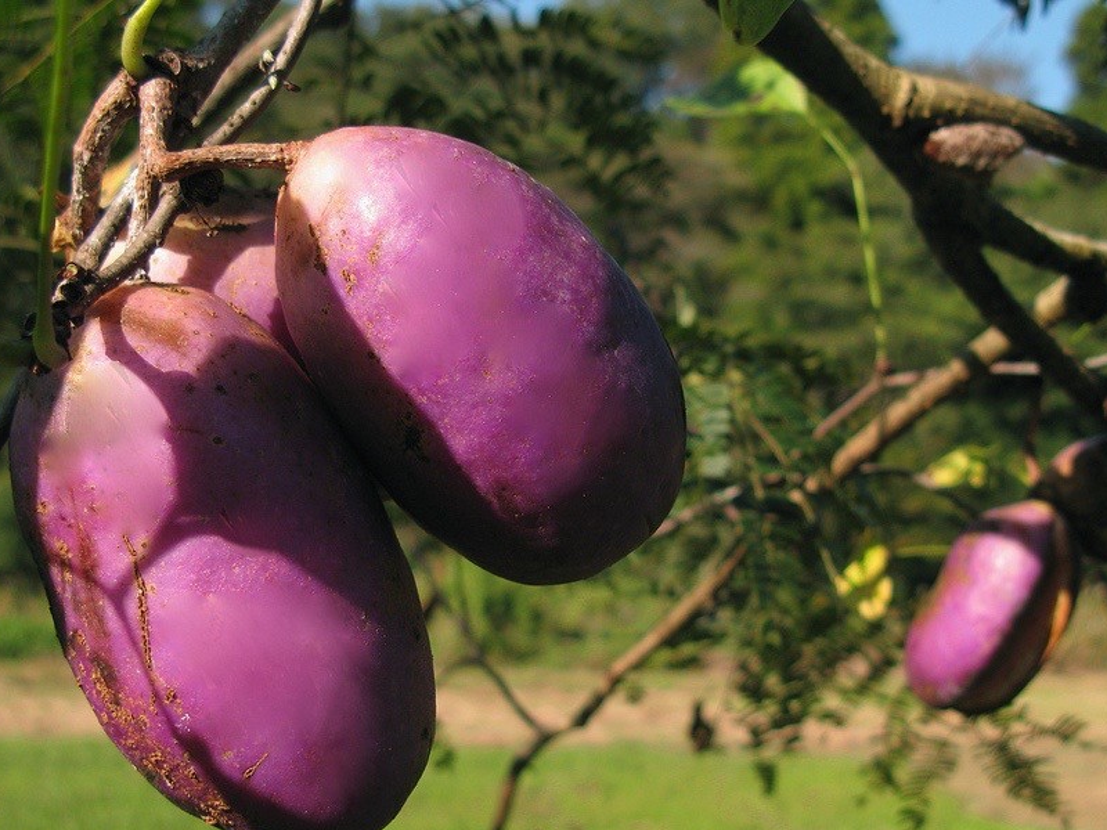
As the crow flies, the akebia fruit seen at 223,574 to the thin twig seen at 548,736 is 29 centimeters.
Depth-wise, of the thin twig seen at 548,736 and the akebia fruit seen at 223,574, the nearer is the akebia fruit.
